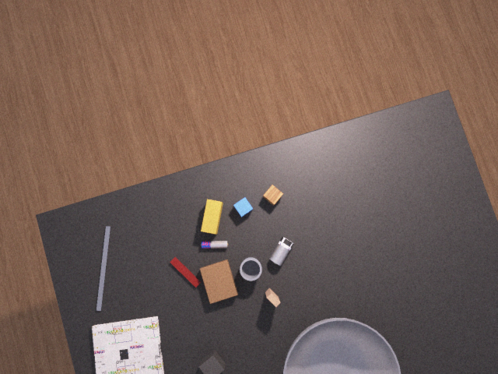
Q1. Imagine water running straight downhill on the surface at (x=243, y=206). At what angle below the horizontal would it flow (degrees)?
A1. 0

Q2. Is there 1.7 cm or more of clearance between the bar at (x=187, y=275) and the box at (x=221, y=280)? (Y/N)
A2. N

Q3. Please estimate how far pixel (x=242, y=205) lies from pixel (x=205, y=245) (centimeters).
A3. 10.6

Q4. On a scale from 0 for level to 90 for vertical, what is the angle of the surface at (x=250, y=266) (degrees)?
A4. 0

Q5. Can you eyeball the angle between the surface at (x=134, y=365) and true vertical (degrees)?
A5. 90

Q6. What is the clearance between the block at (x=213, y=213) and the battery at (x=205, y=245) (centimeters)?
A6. 1.4

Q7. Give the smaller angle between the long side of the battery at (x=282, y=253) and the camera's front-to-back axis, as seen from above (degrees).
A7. 30

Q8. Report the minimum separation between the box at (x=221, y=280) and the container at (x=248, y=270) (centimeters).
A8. 1.9

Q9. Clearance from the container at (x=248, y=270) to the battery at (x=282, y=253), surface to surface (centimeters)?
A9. 2.0

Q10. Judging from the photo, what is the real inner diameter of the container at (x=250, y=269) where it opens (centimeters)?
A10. 3.3

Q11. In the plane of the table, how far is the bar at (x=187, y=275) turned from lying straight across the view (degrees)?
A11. 43

